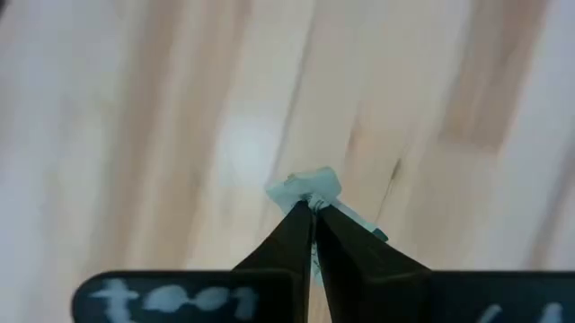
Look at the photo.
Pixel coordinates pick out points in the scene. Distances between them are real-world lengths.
the spot at x=350, y=182–the spot at x=393, y=174 distance:
1.0 inches
viewer distance to the spot at x=473, y=78:
6.7 inches
the spot at x=20, y=229 depth:
8.8 inches
estimated depth of the spot at x=393, y=174:
7.2 inches
the spot at x=473, y=78 / the spot at x=376, y=232 distance:
4.3 inches
the spot at x=350, y=182 distance to camera:
7.3 inches
straight-line distance the spot at x=516, y=178 to the spot at x=363, y=214:
3.6 inches
measured depth of the spot at x=363, y=214:
7.4 inches
